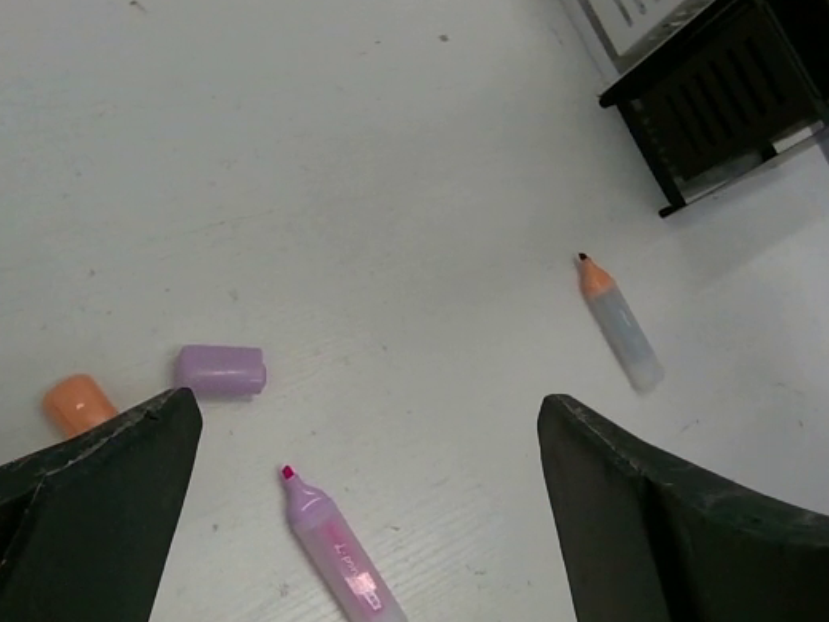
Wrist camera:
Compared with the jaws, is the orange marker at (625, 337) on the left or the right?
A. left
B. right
B
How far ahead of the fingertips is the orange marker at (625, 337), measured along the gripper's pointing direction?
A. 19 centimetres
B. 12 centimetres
A
